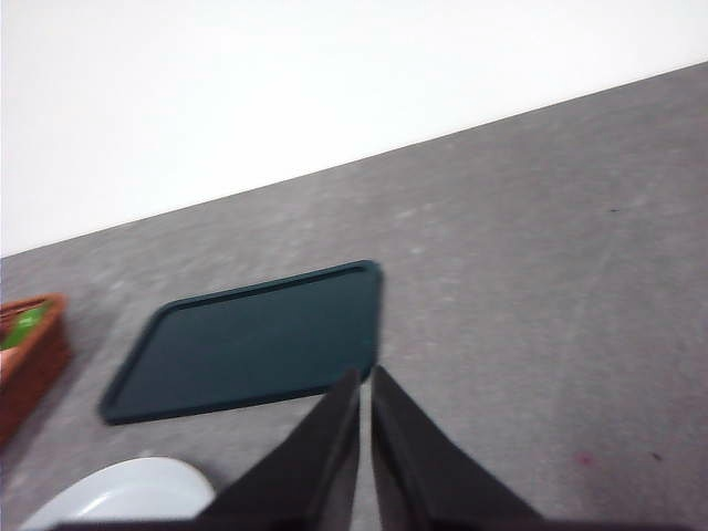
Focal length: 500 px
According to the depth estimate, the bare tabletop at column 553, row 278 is 41.8 centimeters from the camera.
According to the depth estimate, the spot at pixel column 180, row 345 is 50.4 centimeters from the camera.
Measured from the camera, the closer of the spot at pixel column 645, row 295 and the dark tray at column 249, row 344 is the spot at pixel column 645, row 295.
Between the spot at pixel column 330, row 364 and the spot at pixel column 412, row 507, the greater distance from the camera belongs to the spot at pixel column 330, row 364.
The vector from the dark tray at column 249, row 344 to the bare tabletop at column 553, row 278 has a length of 27.9 centimeters.
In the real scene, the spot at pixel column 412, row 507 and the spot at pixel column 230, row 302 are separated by 49.2 centimeters, point to point.
